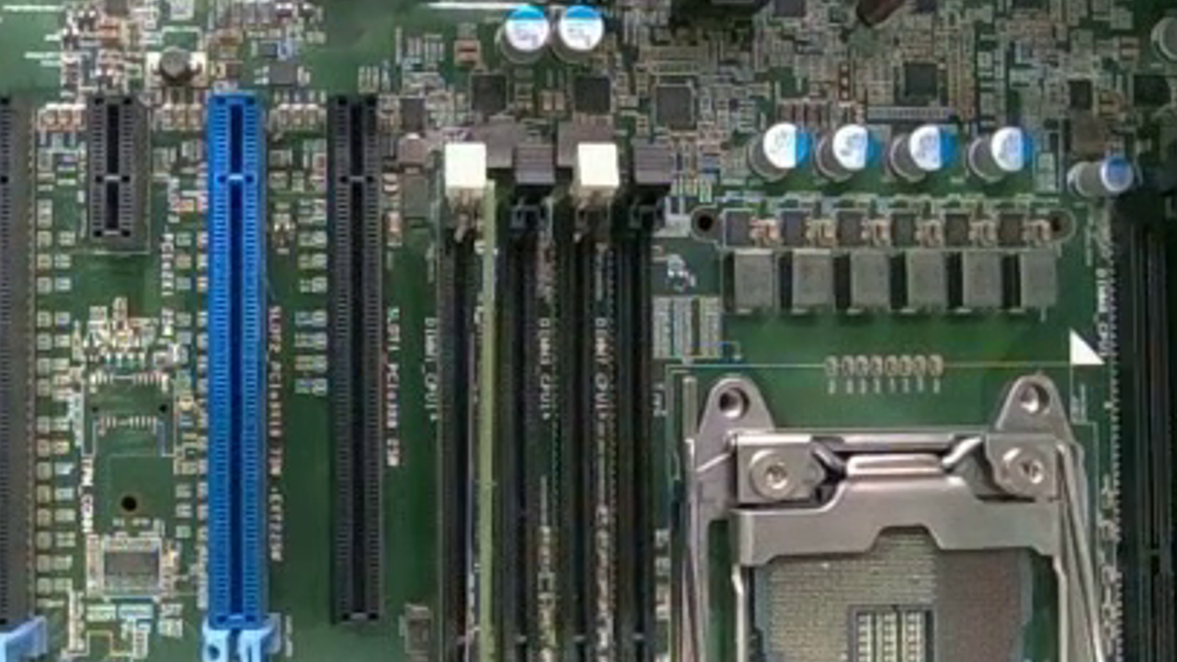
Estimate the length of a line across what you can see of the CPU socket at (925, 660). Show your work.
Real size ≈ 7.9 cm
Opposite edges: (675, 660), (1109, 660)
Apparent size = 1109 - 675 = 434 px
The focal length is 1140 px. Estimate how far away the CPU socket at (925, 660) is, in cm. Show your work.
Distance = focal length * real size / apparent size = 1140 * 7.9 / 434 = 20.8 cm
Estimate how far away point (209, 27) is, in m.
0.202
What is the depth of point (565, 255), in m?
0.201
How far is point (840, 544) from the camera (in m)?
0.198
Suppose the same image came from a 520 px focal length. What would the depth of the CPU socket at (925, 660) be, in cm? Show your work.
Distance = focal length * real size / apparent size = 520 * 7.9 / 434 = 9.5 cm
